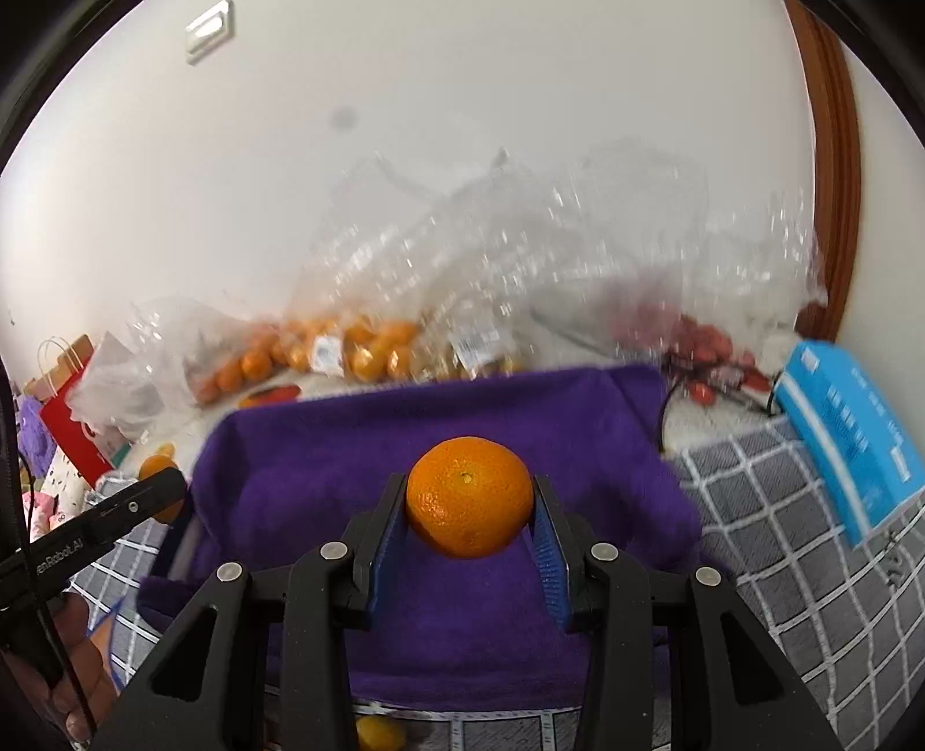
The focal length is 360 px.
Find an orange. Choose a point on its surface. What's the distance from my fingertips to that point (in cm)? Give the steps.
Where the fingertips would meet: at (472, 492), depth ≈ 12.9 cm
Orange: at (470, 489), depth ≈ 10.2 cm
Forward = object depth − fingertip depth = 10.2 − 12.9 = -2.7 cm
Right of the fingertips ≈ -0.1 cm
Down from the fingertips ≈ -0.9 cm
Straight-line distance = √(forward² + right² + down²) = √((-2.7)² + (-0.1)² + (-0.9)²) = 2.8 cm
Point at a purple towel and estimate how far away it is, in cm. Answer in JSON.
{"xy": [463, 635], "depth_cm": 14.9}
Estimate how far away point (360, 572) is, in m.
0.069
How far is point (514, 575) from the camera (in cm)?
17.2
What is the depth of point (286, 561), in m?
0.191
